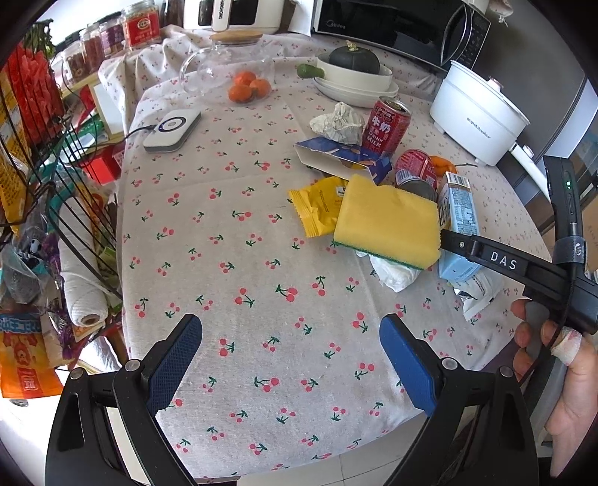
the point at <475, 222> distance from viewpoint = 17.2 centimetres
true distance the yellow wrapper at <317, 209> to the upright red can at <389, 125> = 15.5 centimetres
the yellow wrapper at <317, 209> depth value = 19.3 centimetres
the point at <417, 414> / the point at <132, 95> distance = 70.4 centimetres
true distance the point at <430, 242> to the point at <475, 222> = 8.0 centimetres
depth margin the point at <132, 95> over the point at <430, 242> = 16.8 centimetres
